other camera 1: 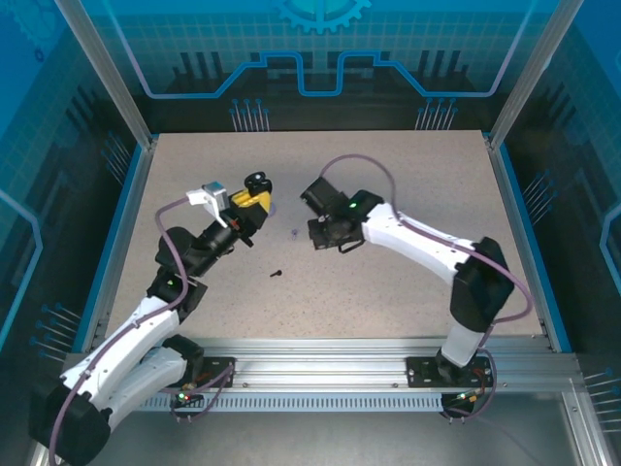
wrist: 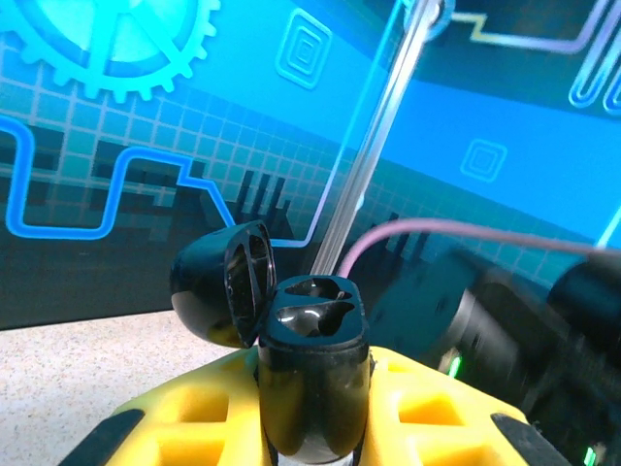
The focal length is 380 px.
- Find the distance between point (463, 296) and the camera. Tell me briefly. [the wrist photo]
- I'd estimate 152 millimetres.
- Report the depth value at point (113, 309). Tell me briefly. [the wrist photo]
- Roughly 639 millimetres.
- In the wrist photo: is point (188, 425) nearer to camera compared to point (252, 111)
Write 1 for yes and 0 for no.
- 1
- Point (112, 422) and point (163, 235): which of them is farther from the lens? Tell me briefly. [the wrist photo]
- Point (163, 235) is further away.
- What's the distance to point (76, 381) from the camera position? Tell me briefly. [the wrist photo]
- The camera is 489 millimetres from point (76, 381).
